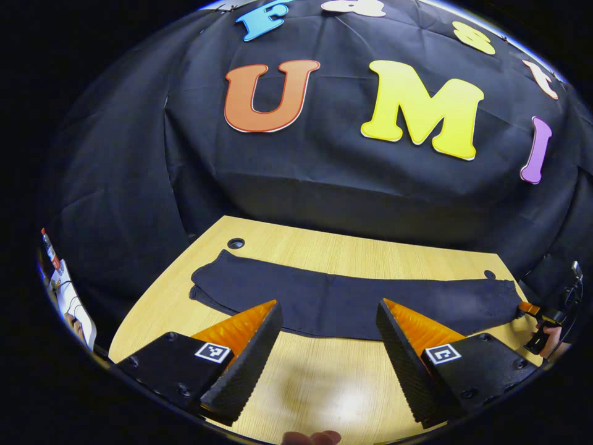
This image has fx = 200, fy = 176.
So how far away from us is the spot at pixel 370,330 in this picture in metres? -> about 0.305 m
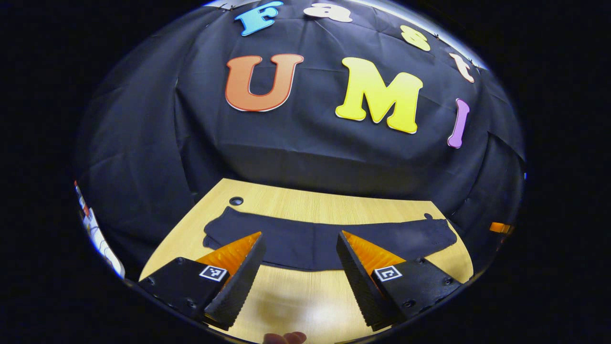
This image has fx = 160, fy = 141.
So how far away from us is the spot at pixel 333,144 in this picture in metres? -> about 0.547 m
